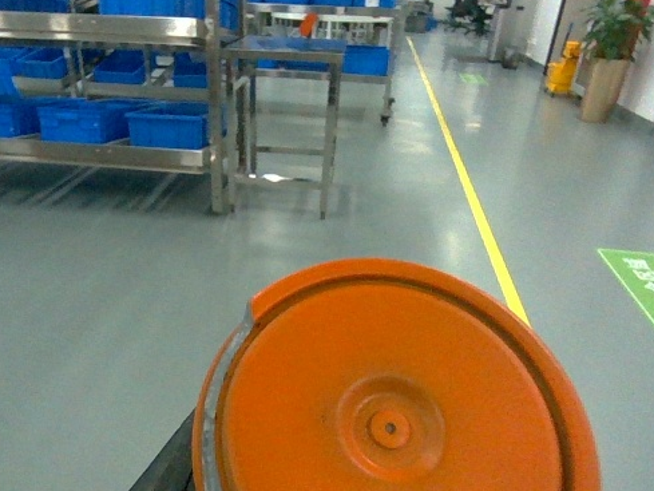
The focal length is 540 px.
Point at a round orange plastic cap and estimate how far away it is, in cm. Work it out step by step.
Pixel: (395, 450)
Endpoints: (195, 430), (589, 430)
Size in pixels = 589 - 195 = 394 px
True size: about 4.8 cm
Depth = focal length * true size / size in pixels = 540 * 4.8 / 394 = 6.6 cm
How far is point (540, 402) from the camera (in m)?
0.066
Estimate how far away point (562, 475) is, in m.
0.064
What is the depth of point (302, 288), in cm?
7.0
